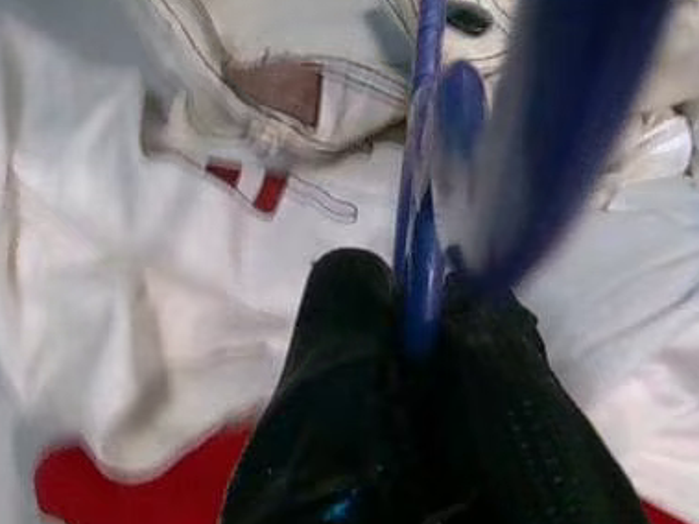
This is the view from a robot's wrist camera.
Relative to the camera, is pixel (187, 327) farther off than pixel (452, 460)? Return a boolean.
true
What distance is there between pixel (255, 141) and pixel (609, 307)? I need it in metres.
roughly 0.13 meters
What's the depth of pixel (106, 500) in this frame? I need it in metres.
It's 0.23 meters away.
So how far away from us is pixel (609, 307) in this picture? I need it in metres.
Approximately 0.24 meters.
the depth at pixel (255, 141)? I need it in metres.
Maybe 0.26 meters.
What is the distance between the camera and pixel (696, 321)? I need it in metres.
0.23 meters.
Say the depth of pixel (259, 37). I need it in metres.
I'd estimate 0.26 meters.
